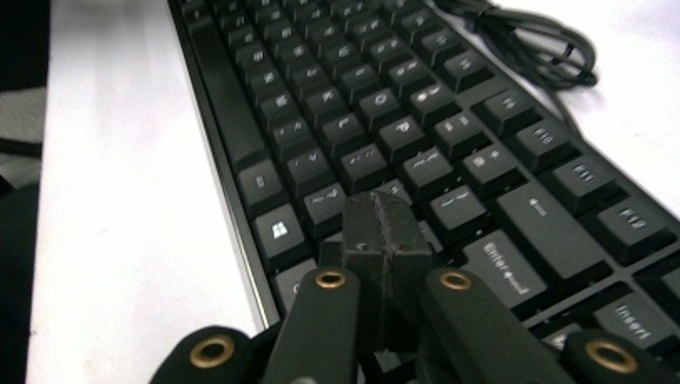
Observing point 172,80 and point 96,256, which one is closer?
point 96,256

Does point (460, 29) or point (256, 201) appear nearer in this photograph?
point (256, 201)

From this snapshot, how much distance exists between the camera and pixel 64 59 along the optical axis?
0.808 feet

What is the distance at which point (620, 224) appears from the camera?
10.8 centimetres

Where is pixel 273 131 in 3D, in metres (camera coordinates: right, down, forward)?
(-0.029, -0.026, 0.157)

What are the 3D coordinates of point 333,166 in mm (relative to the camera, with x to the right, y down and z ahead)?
(-3, -10, 146)

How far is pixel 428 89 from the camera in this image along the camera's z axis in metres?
0.151

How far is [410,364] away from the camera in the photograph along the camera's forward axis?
9.7 cm

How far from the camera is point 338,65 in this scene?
0.556 feet

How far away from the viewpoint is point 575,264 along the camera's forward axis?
0.105 meters

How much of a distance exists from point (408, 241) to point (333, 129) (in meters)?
0.086

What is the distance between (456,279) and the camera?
0.219 feet

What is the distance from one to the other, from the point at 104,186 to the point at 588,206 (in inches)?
8.09

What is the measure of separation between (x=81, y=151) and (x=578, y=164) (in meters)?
0.232

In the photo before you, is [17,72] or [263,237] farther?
[17,72]

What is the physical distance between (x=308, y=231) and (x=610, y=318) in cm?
9.3

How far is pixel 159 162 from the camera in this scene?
0.590 ft

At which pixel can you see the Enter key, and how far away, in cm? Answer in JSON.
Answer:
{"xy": [505, 269], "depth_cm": 10.8}
